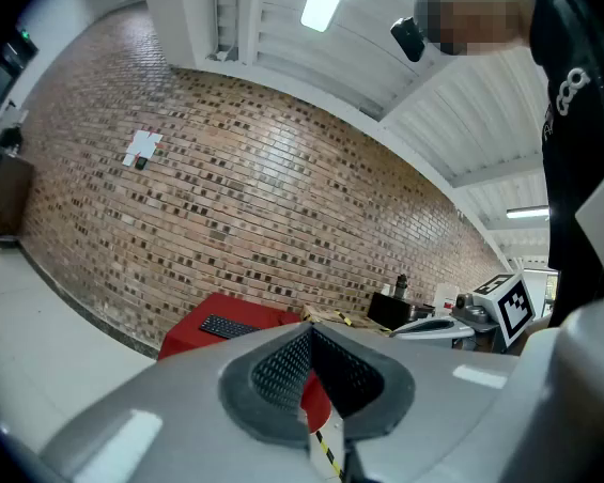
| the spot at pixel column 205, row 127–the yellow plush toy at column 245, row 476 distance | no yellow plush toy in this image |
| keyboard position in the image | column 228, row 326 |
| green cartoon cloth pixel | not in the image |
